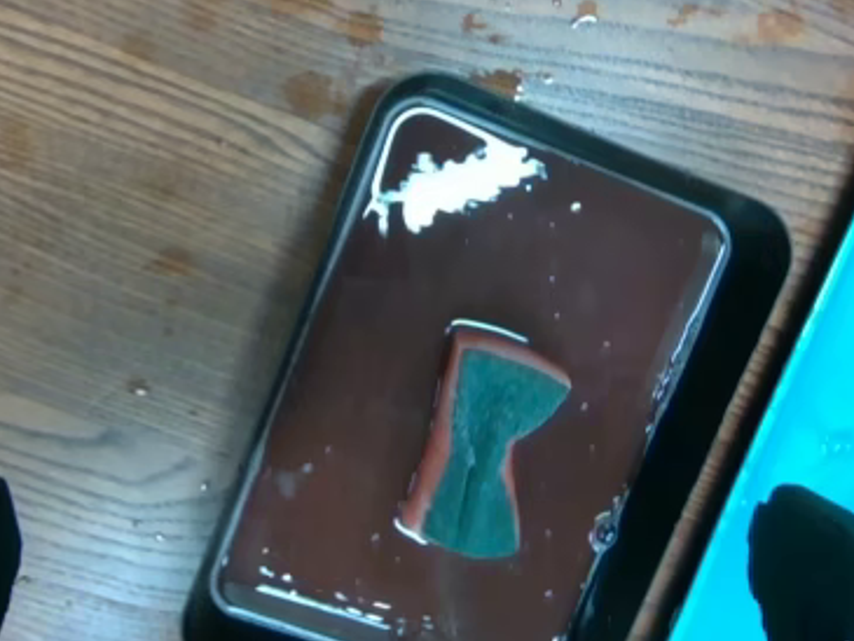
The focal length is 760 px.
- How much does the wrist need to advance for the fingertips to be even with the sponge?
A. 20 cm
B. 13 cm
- A
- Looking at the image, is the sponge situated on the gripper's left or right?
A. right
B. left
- A
